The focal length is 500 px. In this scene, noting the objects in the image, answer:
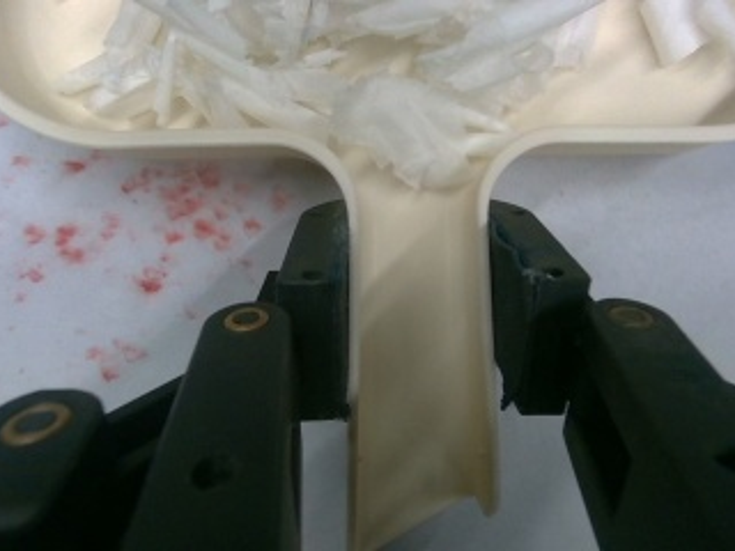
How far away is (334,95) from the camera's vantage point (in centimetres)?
9.8

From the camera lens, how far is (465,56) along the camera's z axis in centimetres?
9.7

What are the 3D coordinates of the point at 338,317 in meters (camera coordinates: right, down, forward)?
(-0.004, 0.006, 0.065)

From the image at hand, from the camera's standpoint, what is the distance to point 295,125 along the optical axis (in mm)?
97

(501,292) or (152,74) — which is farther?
(152,74)

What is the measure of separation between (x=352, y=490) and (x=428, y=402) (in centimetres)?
2.1

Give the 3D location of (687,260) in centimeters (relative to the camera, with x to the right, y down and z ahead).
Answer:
(7.2, -0.3, 10.8)

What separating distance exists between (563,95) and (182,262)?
8.8cm

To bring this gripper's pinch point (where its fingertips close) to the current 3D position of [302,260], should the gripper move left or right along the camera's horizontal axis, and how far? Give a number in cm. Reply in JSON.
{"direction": "left", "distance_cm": 1.8}

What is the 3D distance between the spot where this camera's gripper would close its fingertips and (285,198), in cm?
3.0

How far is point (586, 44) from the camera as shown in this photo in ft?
0.33

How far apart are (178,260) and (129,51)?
0.04 meters

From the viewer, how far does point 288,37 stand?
0.317 ft

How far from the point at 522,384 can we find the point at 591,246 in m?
0.05

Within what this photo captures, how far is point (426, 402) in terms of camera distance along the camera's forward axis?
0.305ft

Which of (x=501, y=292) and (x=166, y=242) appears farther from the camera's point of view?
(x=166, y=242)

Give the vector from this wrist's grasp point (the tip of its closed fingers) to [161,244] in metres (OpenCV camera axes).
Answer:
(-0.054, -0.002, 0.003)

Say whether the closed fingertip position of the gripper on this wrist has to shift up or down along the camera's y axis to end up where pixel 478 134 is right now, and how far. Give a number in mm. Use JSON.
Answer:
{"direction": "up", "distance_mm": 23}

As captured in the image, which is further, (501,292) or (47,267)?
(47,267)

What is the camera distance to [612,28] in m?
0.10

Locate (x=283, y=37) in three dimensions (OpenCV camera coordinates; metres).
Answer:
(-0.016, -0.046, 0.097)

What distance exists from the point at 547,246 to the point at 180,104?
76 millimetres

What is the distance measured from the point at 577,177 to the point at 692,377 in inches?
2.65

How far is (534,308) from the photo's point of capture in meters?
0.07

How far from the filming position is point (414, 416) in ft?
0.30
